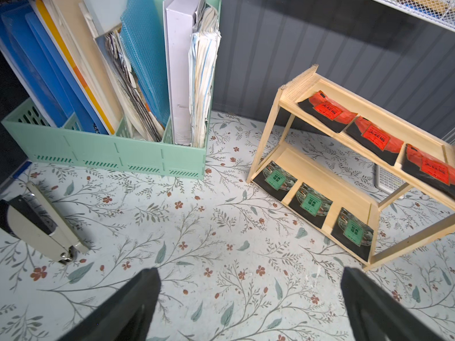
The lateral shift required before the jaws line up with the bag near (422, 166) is 25.8 cm to the right.
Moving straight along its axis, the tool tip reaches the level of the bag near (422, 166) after 19.4 cm.
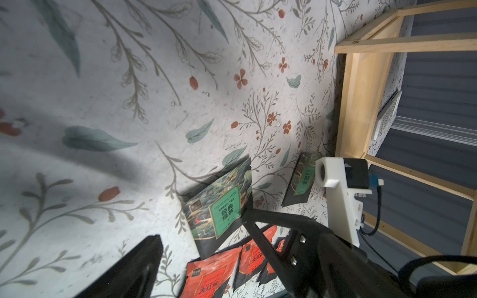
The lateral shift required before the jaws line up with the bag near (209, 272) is 3.2 cm to the left.
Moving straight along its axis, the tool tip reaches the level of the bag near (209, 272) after 4.8 cm.
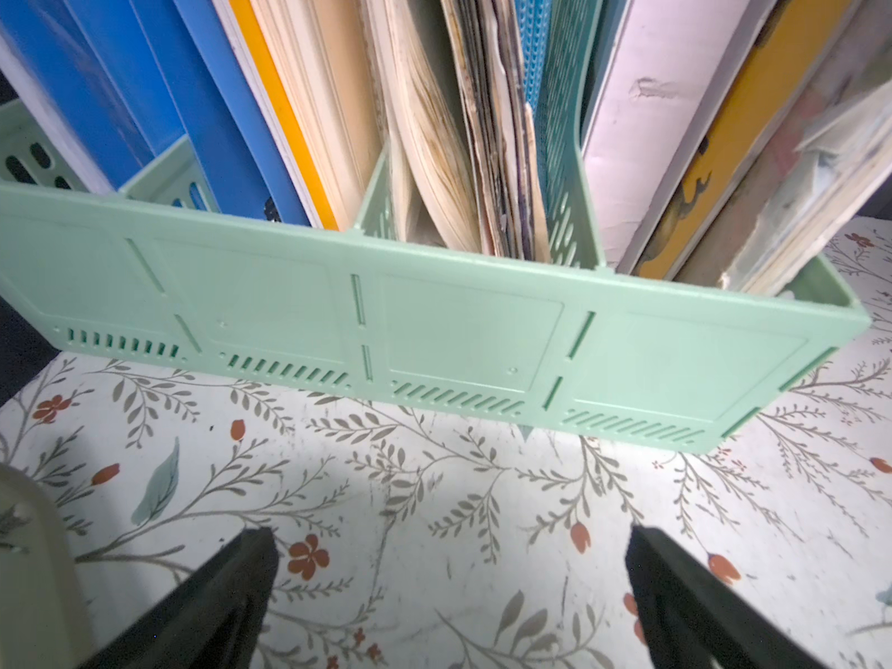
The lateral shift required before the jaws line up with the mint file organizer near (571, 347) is 4.7 cm to the right.
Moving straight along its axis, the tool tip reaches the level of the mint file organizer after 6.1 cm.
